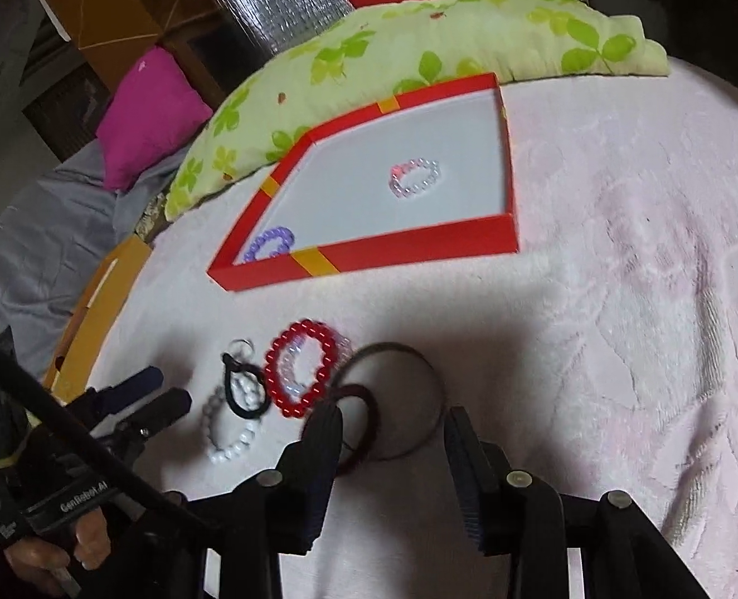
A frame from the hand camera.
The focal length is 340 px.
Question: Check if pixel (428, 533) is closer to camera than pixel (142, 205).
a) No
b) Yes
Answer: b

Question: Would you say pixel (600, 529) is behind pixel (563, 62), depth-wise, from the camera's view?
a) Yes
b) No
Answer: b

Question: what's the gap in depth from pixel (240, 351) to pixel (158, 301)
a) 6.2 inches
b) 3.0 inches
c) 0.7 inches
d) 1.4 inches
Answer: a

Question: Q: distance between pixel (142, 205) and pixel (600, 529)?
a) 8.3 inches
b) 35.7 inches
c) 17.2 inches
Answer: b

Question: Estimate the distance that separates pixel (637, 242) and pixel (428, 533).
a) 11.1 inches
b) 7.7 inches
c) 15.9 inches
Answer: b

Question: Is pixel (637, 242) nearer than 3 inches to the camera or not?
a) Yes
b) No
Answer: b

